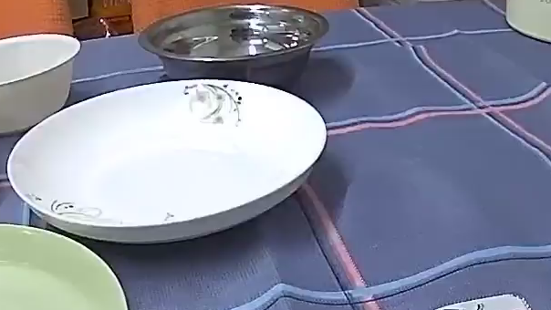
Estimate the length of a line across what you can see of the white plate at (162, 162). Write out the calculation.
True size: about 17.2 cm
Edge pixels: (12, 184), (326, 139)
Size in pixels = sqrt((326 - 12)^2 + (184 - 139)^2) = 317 px
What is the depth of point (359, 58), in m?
0.565
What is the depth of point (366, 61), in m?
0.559
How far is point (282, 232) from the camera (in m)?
0.344
